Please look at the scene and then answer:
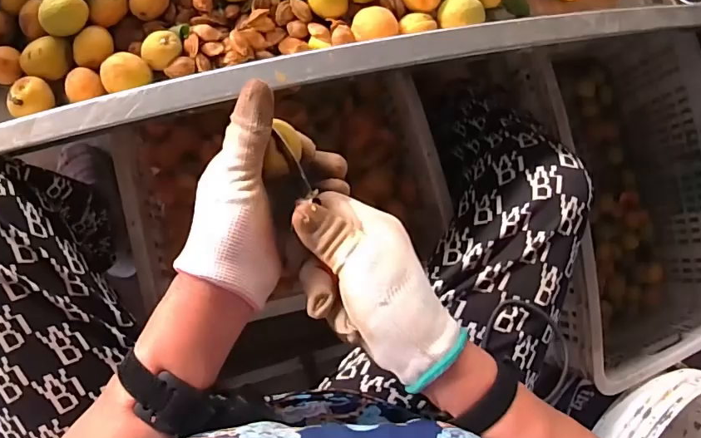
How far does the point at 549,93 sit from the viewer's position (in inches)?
24.73

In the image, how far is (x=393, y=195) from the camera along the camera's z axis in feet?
2.141

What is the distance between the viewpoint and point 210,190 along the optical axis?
0.306 meters

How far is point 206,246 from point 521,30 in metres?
0.321

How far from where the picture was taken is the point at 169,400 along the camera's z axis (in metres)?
0.283

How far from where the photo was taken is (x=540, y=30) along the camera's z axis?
0.417 m

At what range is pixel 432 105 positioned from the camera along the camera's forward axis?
2.385 feet

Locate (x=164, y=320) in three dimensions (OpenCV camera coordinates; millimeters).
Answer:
(-109, 63, 290)

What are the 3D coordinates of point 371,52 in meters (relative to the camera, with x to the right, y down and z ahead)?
(0.020, -0.128, 0.388)

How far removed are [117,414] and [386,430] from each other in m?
0.168

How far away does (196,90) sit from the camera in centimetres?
36.7

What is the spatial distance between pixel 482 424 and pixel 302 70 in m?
0.283

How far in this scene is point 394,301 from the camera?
295 mm

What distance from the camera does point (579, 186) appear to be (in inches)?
17.90

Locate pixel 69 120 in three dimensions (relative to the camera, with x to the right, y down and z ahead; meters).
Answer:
(-0.216, -0.077, 0.350)

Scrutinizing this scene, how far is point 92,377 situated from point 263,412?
0.146 metres
